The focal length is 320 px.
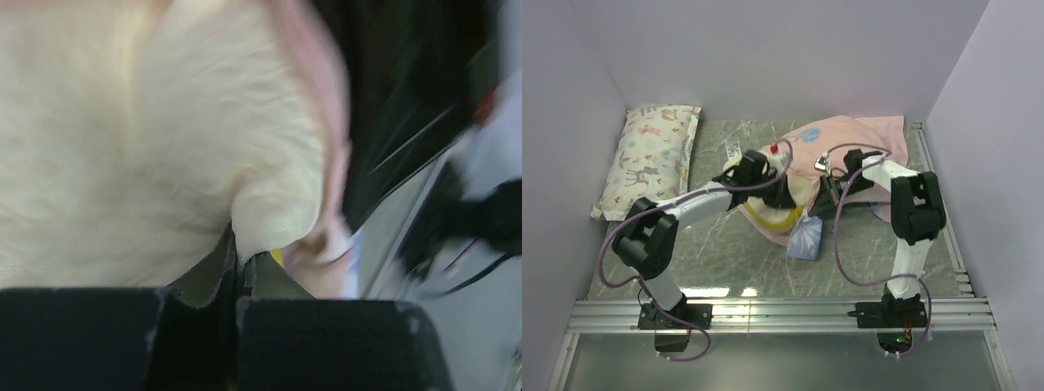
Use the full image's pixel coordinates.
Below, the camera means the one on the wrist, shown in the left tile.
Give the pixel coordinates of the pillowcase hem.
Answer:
(322, 163)

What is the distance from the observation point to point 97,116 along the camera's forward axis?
165 mm

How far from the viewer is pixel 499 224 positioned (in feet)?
1.24

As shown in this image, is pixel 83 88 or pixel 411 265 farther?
pixel 411 265

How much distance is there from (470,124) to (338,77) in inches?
2.70

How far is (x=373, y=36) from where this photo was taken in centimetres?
13.6

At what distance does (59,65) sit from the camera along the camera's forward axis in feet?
0.52

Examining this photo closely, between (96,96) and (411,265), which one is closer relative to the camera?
(96,96)

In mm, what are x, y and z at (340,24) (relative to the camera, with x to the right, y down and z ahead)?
(36, -76, 140)

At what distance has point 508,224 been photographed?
36.6 cm

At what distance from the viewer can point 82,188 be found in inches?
6.69

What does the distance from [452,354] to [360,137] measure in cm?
53.0

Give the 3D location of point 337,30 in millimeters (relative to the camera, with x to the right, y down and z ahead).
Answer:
(35, -74, 140)

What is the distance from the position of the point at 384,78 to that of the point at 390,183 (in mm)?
54

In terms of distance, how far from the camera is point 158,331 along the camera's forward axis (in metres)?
0.04

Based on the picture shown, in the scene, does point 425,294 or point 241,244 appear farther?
point 425,294

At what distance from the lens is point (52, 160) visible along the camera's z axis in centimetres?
16.5

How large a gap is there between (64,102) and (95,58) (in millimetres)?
28

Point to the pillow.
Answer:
(146, 146)
